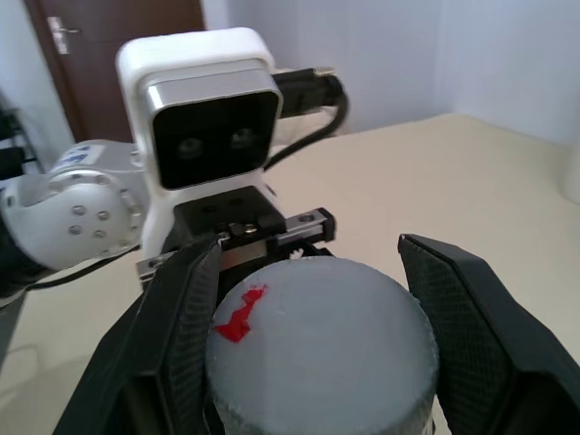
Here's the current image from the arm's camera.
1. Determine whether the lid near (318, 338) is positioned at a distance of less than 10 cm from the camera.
yes
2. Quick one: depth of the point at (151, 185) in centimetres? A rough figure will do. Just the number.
15
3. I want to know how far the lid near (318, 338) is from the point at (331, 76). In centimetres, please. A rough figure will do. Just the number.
12
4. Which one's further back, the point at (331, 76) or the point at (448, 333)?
point at (331, 76)
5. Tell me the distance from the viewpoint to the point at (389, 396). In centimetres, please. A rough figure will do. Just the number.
7
